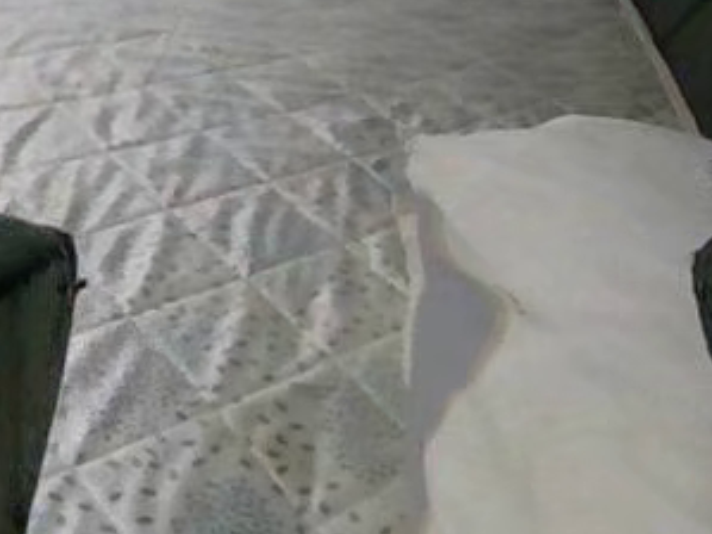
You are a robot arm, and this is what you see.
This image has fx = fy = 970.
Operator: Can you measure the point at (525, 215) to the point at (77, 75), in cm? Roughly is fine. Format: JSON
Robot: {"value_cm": 49}
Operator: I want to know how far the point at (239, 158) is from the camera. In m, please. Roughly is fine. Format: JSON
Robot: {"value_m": 0.82}
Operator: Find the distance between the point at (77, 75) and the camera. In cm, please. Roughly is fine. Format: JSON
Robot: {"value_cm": 88}
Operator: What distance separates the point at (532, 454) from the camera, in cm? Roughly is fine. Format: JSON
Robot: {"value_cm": 44}
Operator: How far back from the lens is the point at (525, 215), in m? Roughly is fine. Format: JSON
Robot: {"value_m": 0.58}
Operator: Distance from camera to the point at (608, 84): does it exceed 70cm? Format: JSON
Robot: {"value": true}
